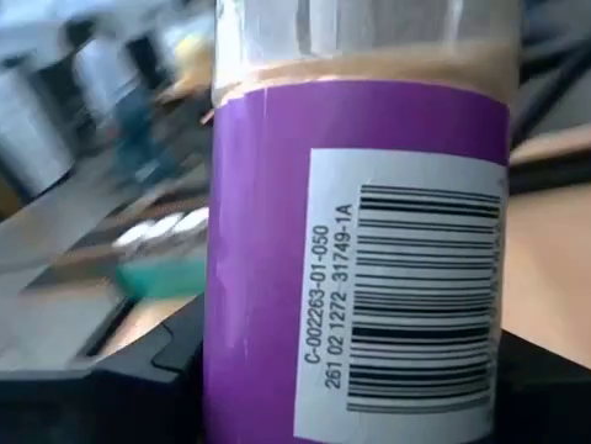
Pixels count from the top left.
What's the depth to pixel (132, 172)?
About 4478 millimeters from the camera.
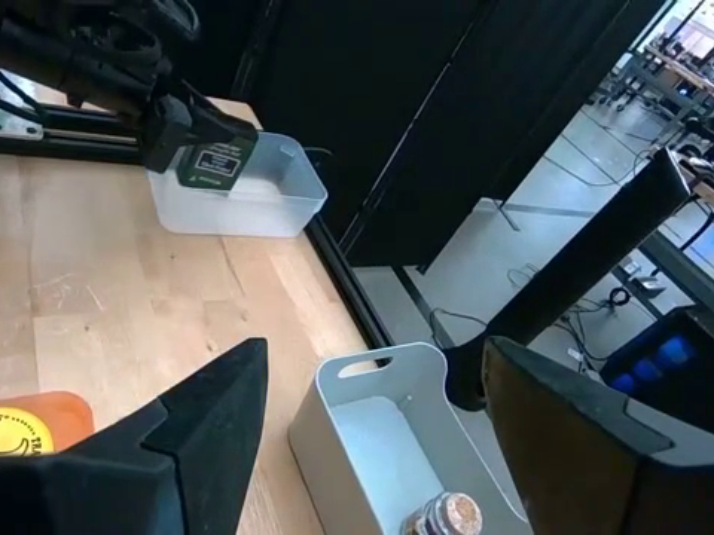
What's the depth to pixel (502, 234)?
About 2914 millimeters from the camera.
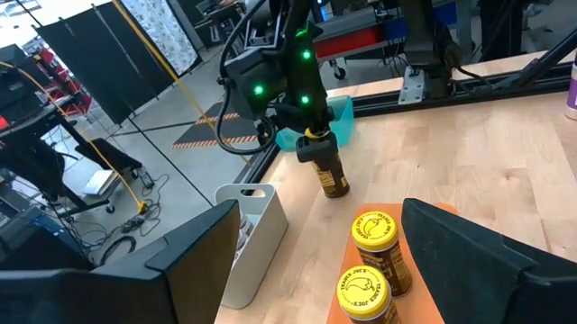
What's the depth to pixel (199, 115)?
About 3823 millimeters from the camera.
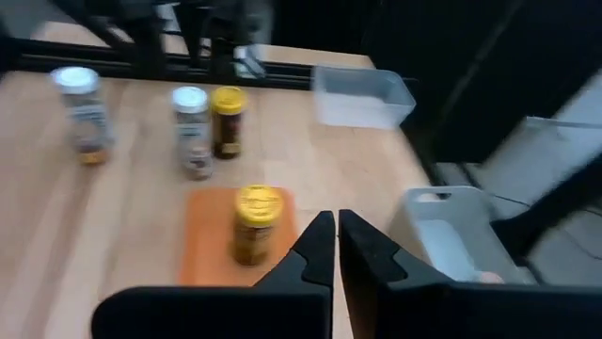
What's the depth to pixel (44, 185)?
About 395 millimeters from the camera.
